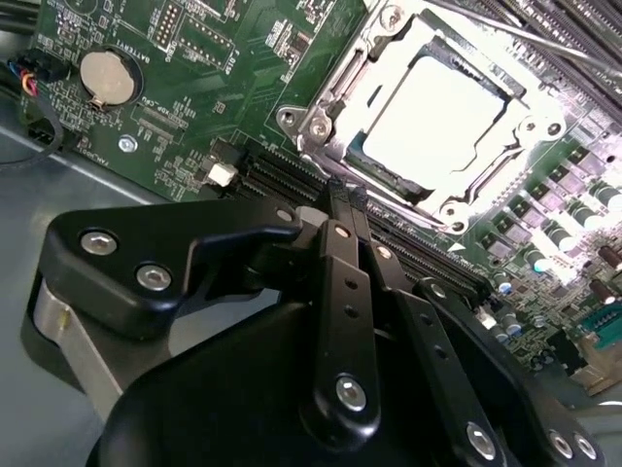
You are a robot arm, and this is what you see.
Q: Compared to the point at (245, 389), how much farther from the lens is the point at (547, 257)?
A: roughly 12.3 cm
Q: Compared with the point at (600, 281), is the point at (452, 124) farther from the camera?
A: nope
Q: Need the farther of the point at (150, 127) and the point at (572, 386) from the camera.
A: the point at (572, 386)
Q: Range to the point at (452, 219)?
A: roughly 17.5 cm
